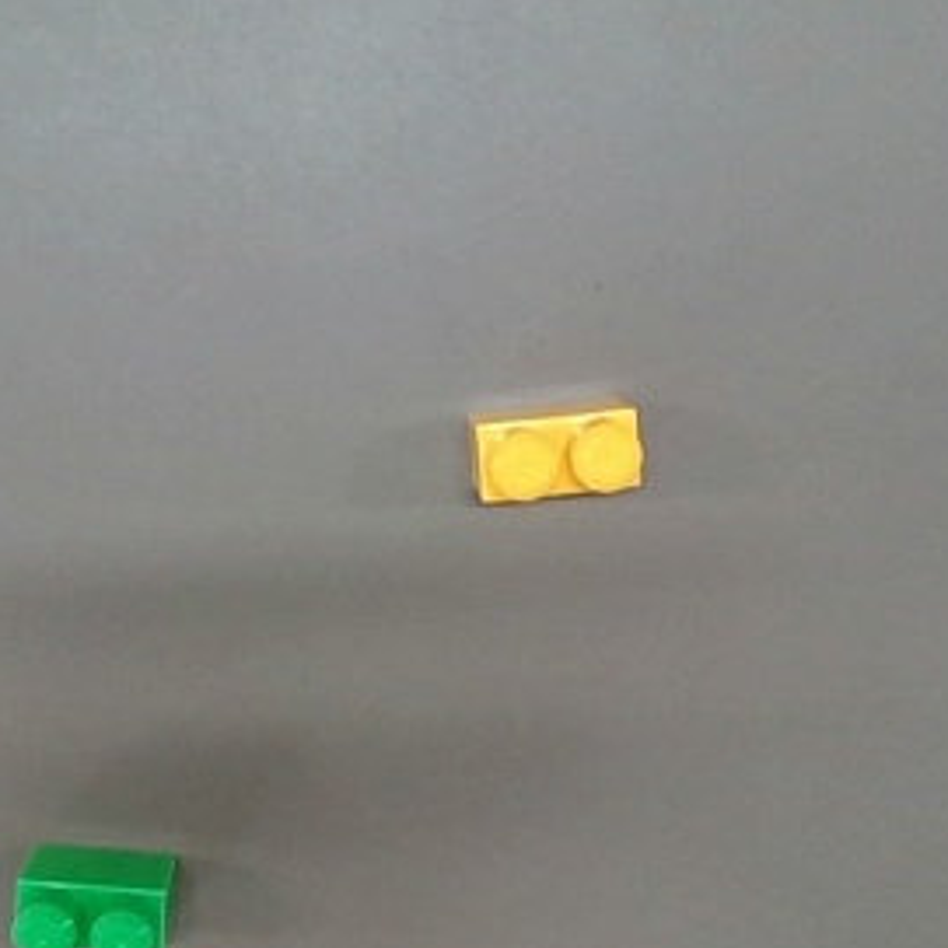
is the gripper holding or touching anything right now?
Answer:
No gripper is visible in the frame, and nothing appears to be held or touched.
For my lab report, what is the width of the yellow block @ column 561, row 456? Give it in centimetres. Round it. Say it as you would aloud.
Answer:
three centimetres
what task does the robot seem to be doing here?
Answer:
It looks like it's picking up or sorting toy bricks on a grey surface, though no grasp is under way yet.
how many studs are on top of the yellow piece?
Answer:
There are two studs on it.
